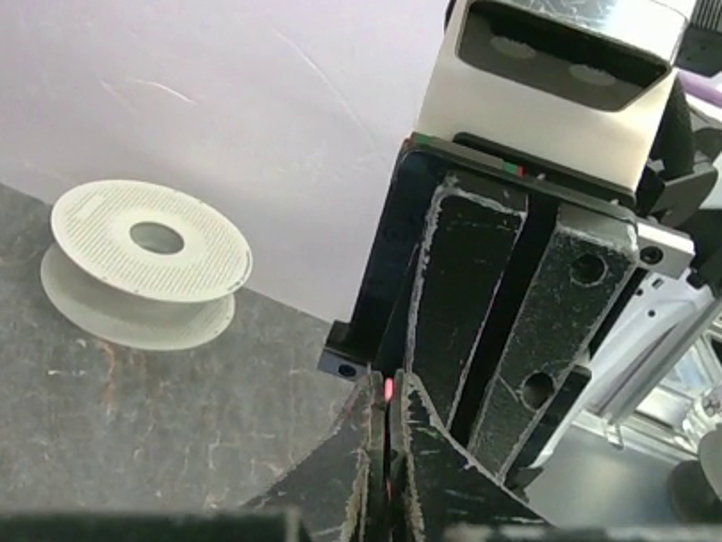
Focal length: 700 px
Depth estimate for the point at x=155, y=489, please. Tell me briefly.
It's roughly 56.5 cm from the lens.
What's the distance from my viewpoint to the point at x=141, y=489? Tell me briefly.
Its depth is about 56.0 cm.
Hey, which is nearer the camera, the point at x=665, y=459 or the point at x=216, y=357? Tell me briefly.
The point at x=216, y=357 is closest.
Which is closer: the point at x=658, y=188, the point at x=446, y=66? Tell me briefly.
The point at x=446, y=66 is nearer the lens.
What's the camera depth reading for the point at x=583, y=262? Tell me briefly.
Roughly 16.1 cm from the viewpoint.
